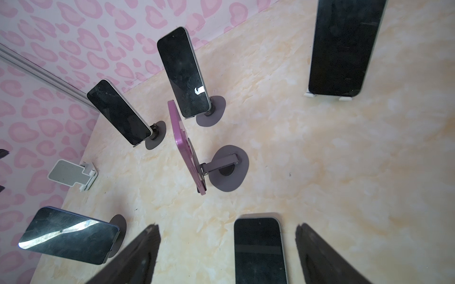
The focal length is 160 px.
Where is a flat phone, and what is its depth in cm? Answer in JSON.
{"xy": [258, 250], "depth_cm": 22.0}
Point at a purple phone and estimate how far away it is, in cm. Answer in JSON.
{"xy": [187, 147], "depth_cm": 17.2}
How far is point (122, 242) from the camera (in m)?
0.36
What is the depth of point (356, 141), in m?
0.22
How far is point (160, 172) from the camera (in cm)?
39.0
